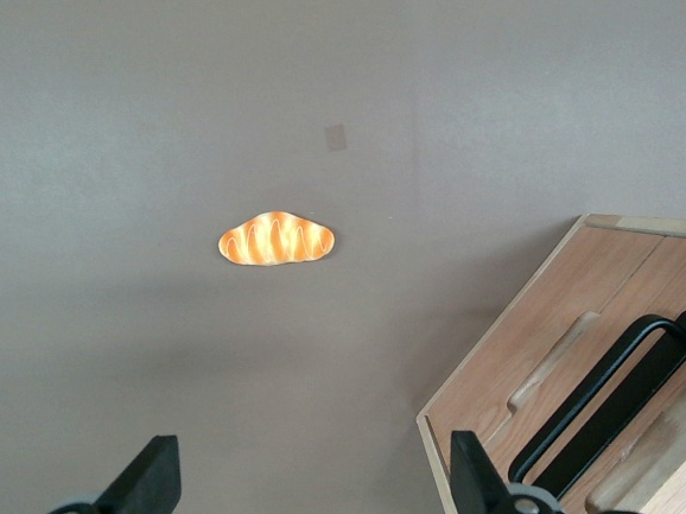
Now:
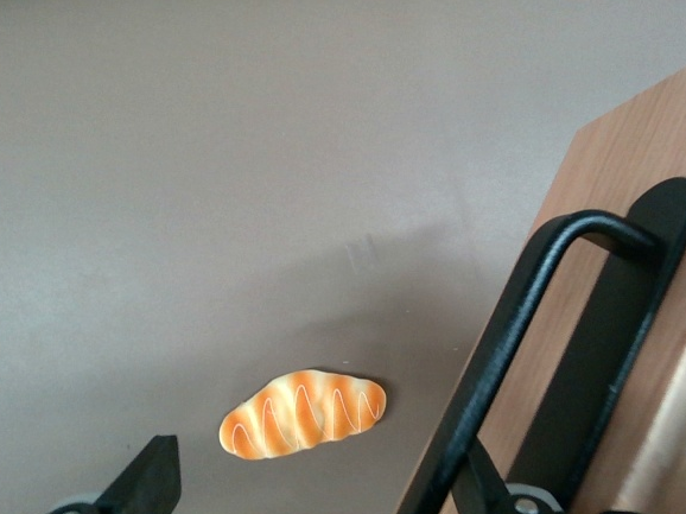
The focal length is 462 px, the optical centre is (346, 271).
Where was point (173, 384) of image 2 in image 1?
[192, 206]
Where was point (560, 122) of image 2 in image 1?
[503, 62]
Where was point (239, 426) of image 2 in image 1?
[232, 239]
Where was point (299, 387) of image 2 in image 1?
[275, 220]
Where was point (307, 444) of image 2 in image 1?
[276, 259]
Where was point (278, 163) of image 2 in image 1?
[285, 59]
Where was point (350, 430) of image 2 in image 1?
[305, 256]
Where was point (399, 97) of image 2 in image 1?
[383, 22]
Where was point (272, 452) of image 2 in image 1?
[251, 260]
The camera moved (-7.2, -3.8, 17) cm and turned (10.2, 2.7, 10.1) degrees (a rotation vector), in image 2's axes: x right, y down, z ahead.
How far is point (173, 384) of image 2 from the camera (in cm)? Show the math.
Same point in image 1: (192, 206)
Lens distortion: small
Corrected for the turn = (192, 206) rotated by (-10.2, -2.7, -10.1) degrees = (166, 318)
Shift in y = 318 - 384 = -66 px
Pixels from centre = 318 - 271 = 47 px
Depth = (focal length * move down - pixels from centre * move ahead) / shift = (462 * (-3.8) - 47 * 17) / (-66) = (-1755.6 - 799) / (-66) = -2554.6 / (-66) = 38.7 cm
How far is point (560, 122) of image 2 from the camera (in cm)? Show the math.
Same point in image 1: (503, 62)
Lens distortion: small
Corrected for the turn = (503, 62) rotated by (-10.2, -2.7, -10.1) degrees = (441, 136)
Shift in x = 441 - 560 = -119 px
Pixels from centre = 441 - 346 = 95 px
Depth = (focal length * move right - pixels from centre * move ahead) / shift = (462 * (-7.2) - 95 * 17) / (-119) = (-3326.4 - 1615) / (-119) = -4941.4 / (-119) = 41.5 cm
